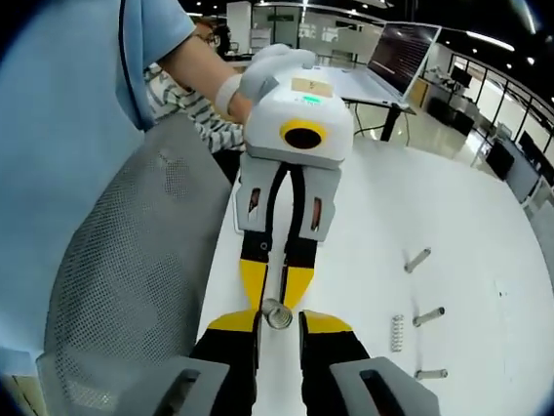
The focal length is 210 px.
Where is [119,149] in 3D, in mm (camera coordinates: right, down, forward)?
(-165, -65, 166)

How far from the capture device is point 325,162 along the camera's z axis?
152 mm

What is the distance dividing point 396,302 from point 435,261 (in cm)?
12.5

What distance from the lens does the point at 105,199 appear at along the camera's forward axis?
17.0 cm

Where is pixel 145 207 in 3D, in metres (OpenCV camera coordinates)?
(-0.162, -0.003, 0.220)

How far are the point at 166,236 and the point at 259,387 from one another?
22.1cm

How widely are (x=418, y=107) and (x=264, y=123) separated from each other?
5.11 meters

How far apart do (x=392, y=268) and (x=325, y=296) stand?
0.12 meters

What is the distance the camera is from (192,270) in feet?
0.89

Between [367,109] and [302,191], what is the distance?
329.1 cm

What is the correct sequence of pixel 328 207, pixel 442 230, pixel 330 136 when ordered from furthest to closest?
1. pixel 442 230
2. pixel 328 207
3. pixel 330 136

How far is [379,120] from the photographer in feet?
8.21

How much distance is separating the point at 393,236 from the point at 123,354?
16.51 inches

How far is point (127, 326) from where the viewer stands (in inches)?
6.02

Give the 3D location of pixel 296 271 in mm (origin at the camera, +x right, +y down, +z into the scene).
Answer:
(15, 48, 149)

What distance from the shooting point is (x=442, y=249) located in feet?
0.96

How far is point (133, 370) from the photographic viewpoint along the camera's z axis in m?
0.13

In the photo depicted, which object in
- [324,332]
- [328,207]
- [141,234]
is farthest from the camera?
[141,234]

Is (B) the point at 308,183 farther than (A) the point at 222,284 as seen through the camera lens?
No

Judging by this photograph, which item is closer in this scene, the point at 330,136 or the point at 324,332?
the point at 324,332

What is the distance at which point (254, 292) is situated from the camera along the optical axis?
5.74 inches

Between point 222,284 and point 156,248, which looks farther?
point 222,284

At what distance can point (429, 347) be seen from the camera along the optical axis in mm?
183
